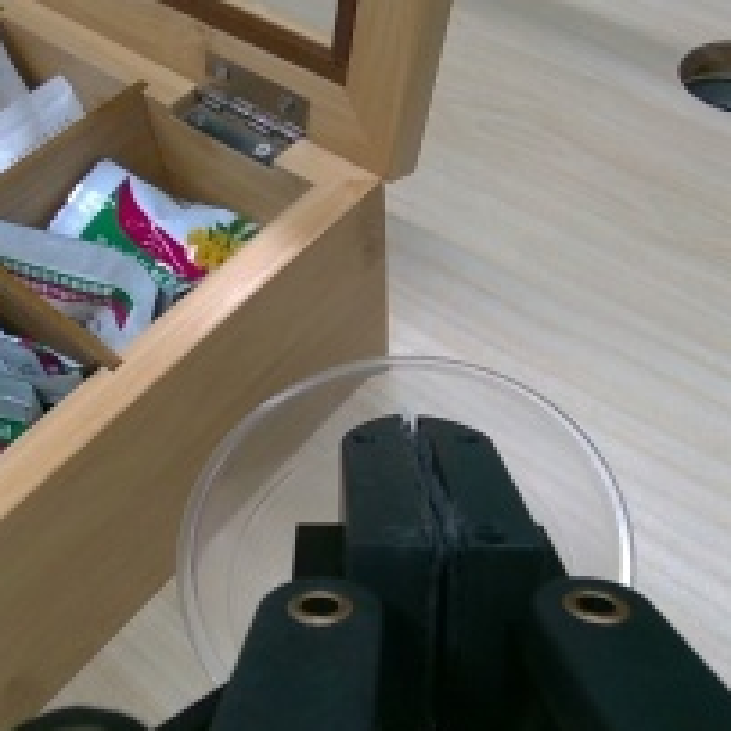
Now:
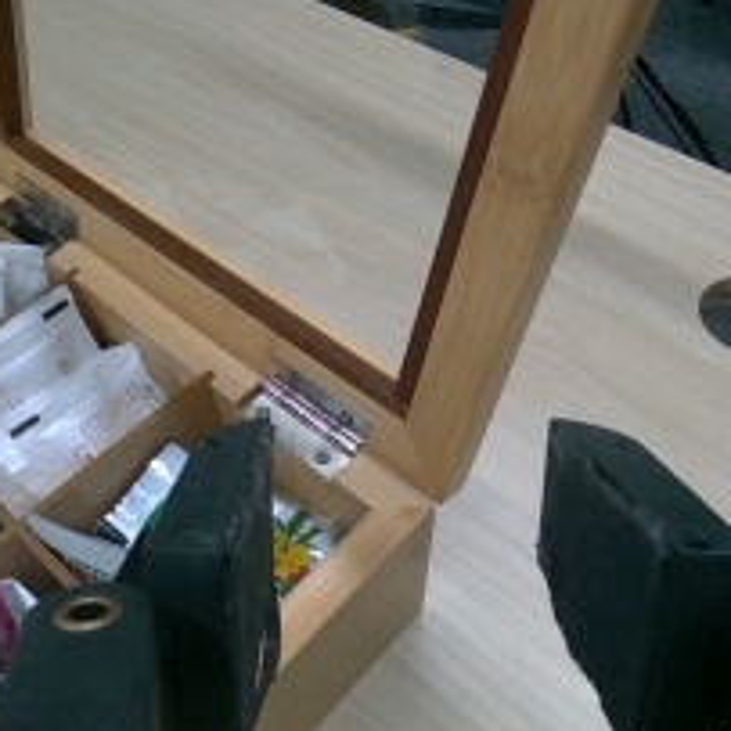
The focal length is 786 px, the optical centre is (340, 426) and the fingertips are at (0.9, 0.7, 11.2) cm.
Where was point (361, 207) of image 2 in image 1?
out of view
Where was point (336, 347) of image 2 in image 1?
[270, 26]
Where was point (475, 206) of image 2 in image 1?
out of view
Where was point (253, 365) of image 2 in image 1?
[189, 74]
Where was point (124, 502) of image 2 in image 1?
[59, 215]
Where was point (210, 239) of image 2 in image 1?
out of view
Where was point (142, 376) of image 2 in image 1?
[75, 111]
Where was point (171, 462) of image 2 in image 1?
[106, 178]
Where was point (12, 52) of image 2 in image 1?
out of view
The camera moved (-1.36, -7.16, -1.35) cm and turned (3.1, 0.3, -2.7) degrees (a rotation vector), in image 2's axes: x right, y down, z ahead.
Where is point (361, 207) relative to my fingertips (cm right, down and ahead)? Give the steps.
In image 1: out of view, so can't triangulate
Depth ≈ 20.0 cm
Right of the camera = (x - centre x) * depth / focal length = (361 - 340) * 20.0 / 786 = 0.5 cm
Down from the camera = (y - centre y) * depth / focal length = (207 - 426) * 20.0 / 786 = -5.6 cm
From the fingertips = (right, down, depth) - fingertips = (0.5, -5.6, 20.0) - (0.9, 0.7, 11.2) = (-0.4, -6.3, 8.8) cm
Would closing now pinch that exact spot? no
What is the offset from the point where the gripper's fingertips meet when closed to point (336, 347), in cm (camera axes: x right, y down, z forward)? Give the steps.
In image 1: (270, 26)
Lens distortion: small
Without the rotation = (270, 26) rotated by (-3.1, -0.3, 2.7) degrees = (285, 75)
Shift in y = 75 - 347 = -272 px
Pixels from centre = 75 - 426 = -351 px
Depth = (focal length * move down - pixels from centre * move ahead) / shift = (786 * (-7.16) - (-351) * (-1.35)) / (-272) = (-5627.76 - 473.85) / (-272) = -6101.61 / (-272) = 22.4 cm
Right of the camera = (x - centre x) * depth / focal length = (336 - 340) * 22.4 / 786 = -0.1 cm
Down from the camera = (y - centre y) * depth / focal length = (347 - 426) * 22.4 / 786 = -2.3 cm
From the fingertips = (right, down, depth) - fingertips = (-0.1, -2.3, 22.4) - (0.9, 0.7, 11.2) = (-1.0, -3.0, 11.2) cm
Would closing now pinch that exact spot? no
